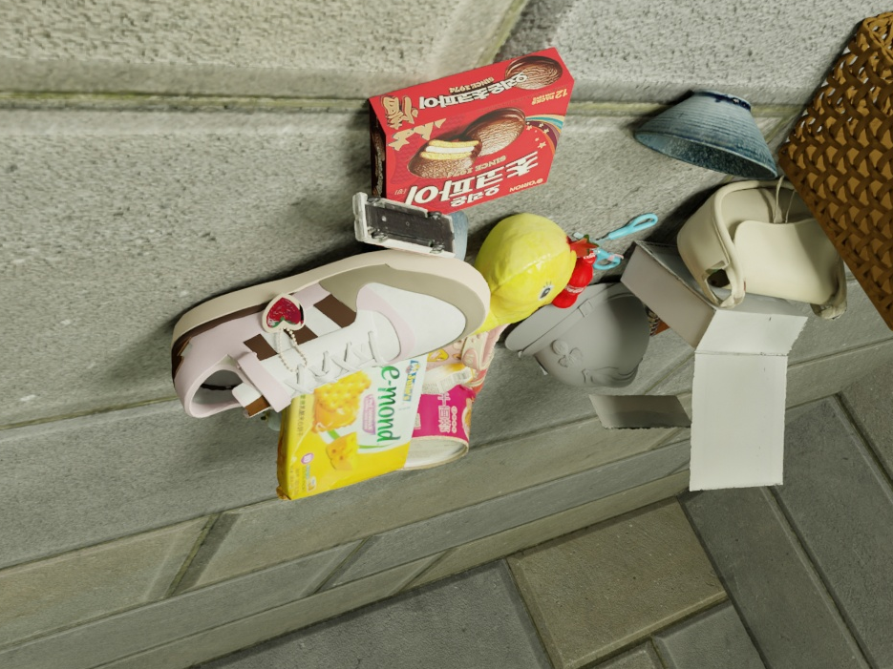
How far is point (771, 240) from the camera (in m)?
0.961
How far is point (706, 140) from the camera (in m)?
0.785
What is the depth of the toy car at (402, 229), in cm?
71.3
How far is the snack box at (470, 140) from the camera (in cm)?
71.0
